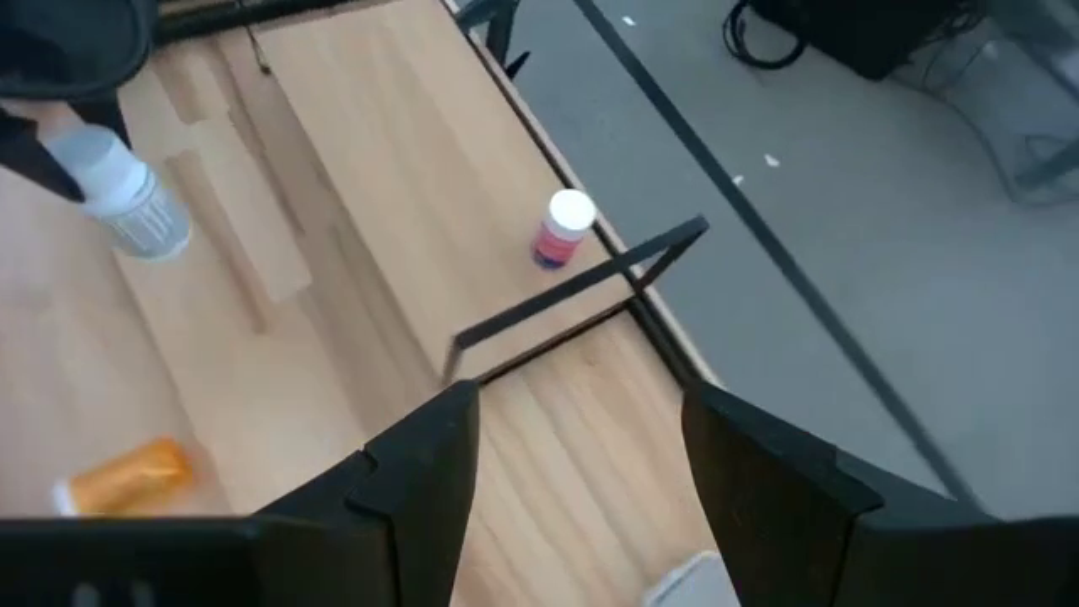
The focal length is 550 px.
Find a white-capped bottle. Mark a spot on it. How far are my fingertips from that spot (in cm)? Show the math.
Where the fingertips would meet: pixel (587, 400), depth ≈ 10.9 cm
White-capped bottle: pixel (132, 204), depth ≈ 37.3 cm
Forward = object depth - fingertip depth = 37.3 - 10.9 = 26.4 cm
Right of the fingertips ≈ -28.6 cm
Down from the fingertips ≈ -8.9 cm
Total distance = √(forward² + right² + down²) = √(26.4² + (-28.6)² + (-8.9)²) = 39.9 cm
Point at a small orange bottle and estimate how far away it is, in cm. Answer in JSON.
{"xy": [132, 481], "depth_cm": 38.1}
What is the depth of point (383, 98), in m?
0.535
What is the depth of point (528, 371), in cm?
51.0
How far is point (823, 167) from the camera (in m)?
1.907
